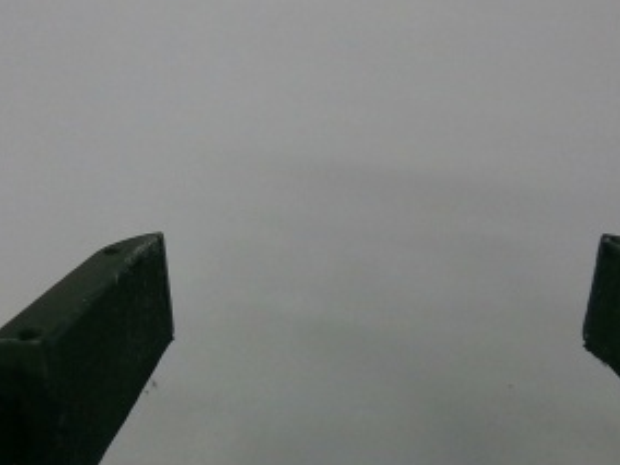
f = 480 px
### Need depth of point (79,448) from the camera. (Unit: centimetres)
Looks like 6.7 centimetres.

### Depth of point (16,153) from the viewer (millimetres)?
Somewhere near 189 millimetres.

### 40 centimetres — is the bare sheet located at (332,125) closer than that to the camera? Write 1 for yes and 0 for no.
1

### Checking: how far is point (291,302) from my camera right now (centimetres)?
Maybe 14.6 centimetres.

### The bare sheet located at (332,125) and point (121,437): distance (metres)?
roughly 0.131 metres

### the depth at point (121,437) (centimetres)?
Approximately 12.5 centimetres.

